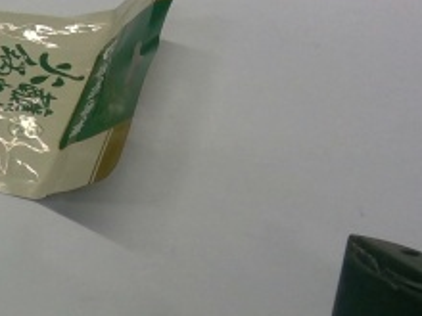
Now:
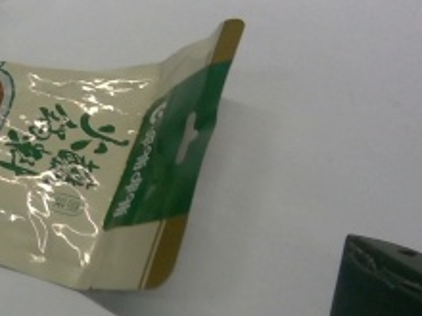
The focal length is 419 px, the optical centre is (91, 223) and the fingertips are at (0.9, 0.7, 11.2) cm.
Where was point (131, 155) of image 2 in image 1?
[86, 87]
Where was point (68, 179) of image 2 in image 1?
[27, 108]
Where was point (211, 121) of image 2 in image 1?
[154, 45]
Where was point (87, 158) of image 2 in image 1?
[45, 90]
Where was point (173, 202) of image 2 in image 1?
[120, 112]
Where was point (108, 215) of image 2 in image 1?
[64, 137]
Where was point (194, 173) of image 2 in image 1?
[138, 86]
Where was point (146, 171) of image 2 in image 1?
[98, 97]
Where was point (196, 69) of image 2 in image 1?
[143, 8]
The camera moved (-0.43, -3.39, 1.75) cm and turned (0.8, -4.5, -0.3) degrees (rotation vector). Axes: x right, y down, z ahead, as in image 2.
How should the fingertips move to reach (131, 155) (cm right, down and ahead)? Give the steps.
Match in image 1: (86, 87)
Lens distortion: small
Without the rotation = (86, 87) rotated by (-0.8, 4.5, 0.3) degrees = (120, 93)
Disparity in y = 93 − 155 = -62 px
Pixels from centre = 93 − 223 = -130 px
Depth = (focal length × move down − pixels from centre × move ahead) ÷ disparity = (419 × (-3.39) − (-130) × 1.75) ÷ (-62) = (-1420.41 − (-227.5)) ÷ (-62) = -1192.91 ÷ (-62) = 19.2 cm
Right of the camera = (x − centre x) × depth ÷ focal length = (131 − 91) × 19.2 ÷ 419 = 1.8 cm
Down from the camera = (y − centre y) × depth ÷ focal length = (155 − 223) × 19.2 ÷ 419 = -3.1 cm
From the fingertips = (right, down, depth) − fingertips = (1.8, -3.1, 19.2) − (0.9, 0.7, 11.2) = (0.9, -3.8, 8.0) cm
Is that point where the fingertips would close? no
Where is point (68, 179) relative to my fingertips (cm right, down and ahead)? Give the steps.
Match in image 1: (27, 108)
Lens distortion: small
Without the rotation = (27, 108) rotated by (-0.8, 4.5, 0.3) degrees = (61, 115)
Disparity in y = 115 − 179 = -64 px
Pixels from centre = 115 − 223 = -108 px
Depth = (focal length × move down − pixels from centre × move ahead) ÷ disparity = (419 × (-3.39) − (-108) × 1.75) ÷ (-64) = (-1420.41 − (-189)) ÷ (-64) = -1231.41 ÷ (-64) = 19.2 cm
Right of the camera = (x − centre x) × depth ÷ focal length = (68 − 91) × 19.2 ÷ 419 = -1.1 cm
Down from the camera = (y − centre y) × depth ÷ focal length = (179 − 223) × 19.2 ÷ 419 = -2.0 cm
From the fingertips = (right, down, depth) − fingertips = (-1.1, -2.0, 19.2) − (0.9, 0.7, 11.2) = (-2.0, -2.7, 8.0) cm
Is that point where the fingertips would close? no
